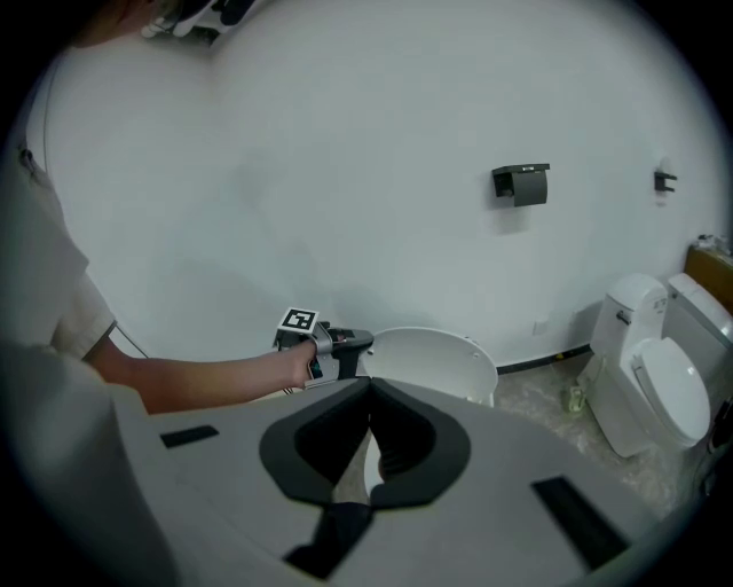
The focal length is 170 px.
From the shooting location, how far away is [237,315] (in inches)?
23.80

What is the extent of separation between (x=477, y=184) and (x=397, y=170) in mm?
284

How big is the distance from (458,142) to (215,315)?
106.1 centimetres

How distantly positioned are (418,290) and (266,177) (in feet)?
2.807

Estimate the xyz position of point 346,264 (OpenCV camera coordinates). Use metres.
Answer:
(-0.105, -0.128, 0.758)

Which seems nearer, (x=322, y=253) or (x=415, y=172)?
(x=415, y=172)

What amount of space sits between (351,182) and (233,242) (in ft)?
1.820

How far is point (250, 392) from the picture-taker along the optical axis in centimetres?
20.4

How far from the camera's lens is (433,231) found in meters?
0.612

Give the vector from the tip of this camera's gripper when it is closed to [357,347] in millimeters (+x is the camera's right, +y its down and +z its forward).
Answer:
(-18, 60, 242)

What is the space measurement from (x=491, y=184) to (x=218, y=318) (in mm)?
1111

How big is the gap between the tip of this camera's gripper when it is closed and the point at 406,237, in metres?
0.620

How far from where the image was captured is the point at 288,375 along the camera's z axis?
0.238 m

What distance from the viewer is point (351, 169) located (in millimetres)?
560

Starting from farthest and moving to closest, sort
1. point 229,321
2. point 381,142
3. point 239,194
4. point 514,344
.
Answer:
point 514,344 → point 239,194 → point 229,321 → point 381,142

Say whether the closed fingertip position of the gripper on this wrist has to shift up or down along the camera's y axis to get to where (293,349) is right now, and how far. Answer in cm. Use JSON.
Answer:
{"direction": "down", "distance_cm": 4.2}

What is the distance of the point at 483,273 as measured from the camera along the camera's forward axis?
0.638 metres

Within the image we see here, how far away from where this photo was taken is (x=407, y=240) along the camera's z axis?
651 millimetres

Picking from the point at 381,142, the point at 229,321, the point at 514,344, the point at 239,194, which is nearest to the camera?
the point at 381,142

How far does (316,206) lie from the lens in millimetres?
657

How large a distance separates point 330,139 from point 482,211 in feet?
2.039

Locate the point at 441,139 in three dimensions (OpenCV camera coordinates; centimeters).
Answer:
(24.0, -51.8, 44.7)

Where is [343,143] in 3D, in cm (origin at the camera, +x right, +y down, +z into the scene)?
(-9.9, -54.6, 51.7)

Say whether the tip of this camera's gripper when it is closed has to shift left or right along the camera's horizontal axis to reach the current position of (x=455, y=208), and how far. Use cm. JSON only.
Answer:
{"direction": "right", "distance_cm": 31.3}

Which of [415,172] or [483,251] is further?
[483,251]

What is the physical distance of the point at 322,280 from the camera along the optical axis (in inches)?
32.61

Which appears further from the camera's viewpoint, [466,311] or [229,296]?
[466,311]
